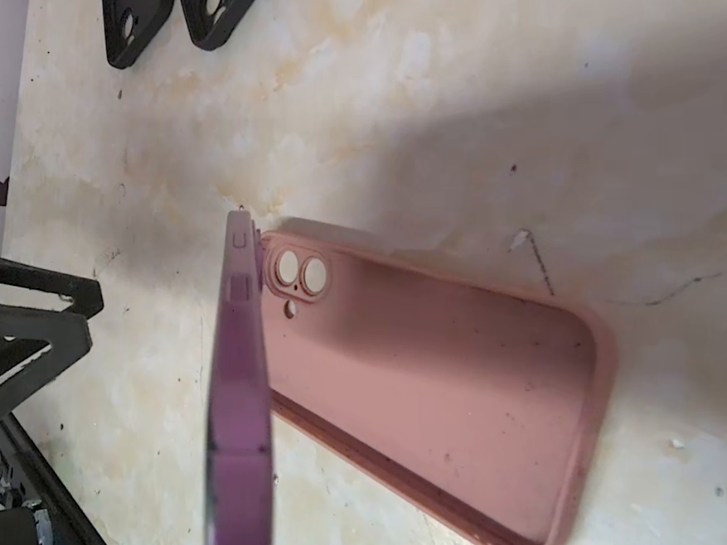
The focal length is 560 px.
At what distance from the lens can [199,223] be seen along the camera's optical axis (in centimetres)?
30.4

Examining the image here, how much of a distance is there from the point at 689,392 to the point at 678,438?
0.011 metres

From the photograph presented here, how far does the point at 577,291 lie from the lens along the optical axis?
0.178m

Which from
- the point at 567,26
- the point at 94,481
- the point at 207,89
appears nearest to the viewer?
the point at 567,26

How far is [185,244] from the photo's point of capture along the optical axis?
0.312 metres

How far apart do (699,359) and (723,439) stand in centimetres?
1.8

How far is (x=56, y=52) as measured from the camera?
1.551ft

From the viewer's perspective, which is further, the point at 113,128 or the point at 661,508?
the point at 113,128

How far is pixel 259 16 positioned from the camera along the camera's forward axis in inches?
11.10

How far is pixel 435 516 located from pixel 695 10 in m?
0.151

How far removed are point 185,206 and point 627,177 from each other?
0.226 metres

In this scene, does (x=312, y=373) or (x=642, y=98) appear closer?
(x=642, y=98)

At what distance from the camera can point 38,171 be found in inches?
19.04

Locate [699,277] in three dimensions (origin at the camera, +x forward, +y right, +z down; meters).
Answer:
(0.161, 0.079, 0.001)

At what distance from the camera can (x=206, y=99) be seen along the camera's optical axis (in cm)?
30.8

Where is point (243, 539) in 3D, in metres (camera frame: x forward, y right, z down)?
(0.063, -0.014, 0.029)

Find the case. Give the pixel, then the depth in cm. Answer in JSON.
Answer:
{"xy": [438, 383], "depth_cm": 20.2}

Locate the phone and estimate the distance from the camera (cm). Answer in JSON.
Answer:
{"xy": [239, 417], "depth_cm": 6.5}

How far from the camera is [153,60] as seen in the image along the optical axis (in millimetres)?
351
